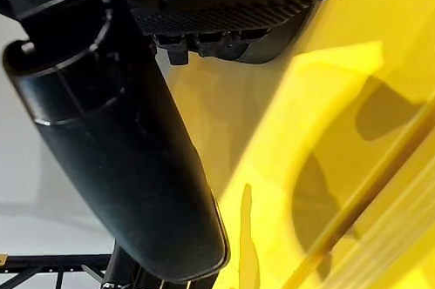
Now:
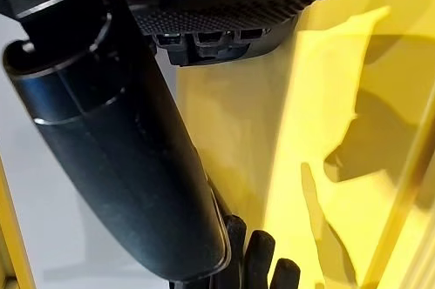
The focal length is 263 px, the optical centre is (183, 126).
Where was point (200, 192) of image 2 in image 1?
on the gripper
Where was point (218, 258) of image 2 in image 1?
on the gripper
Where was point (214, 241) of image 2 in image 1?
on the gripper
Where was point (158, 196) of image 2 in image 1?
on the gripper
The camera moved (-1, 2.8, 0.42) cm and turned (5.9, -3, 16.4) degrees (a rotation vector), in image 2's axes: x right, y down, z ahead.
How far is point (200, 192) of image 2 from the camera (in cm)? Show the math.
In image 1: it moves with the camera, so can't triangulate
Depth ≈ 8.0 cm
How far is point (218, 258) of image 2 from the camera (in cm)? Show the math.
In image 1: it moves with the camera, so can't triangulate
Depth ≈ 9.5 cm
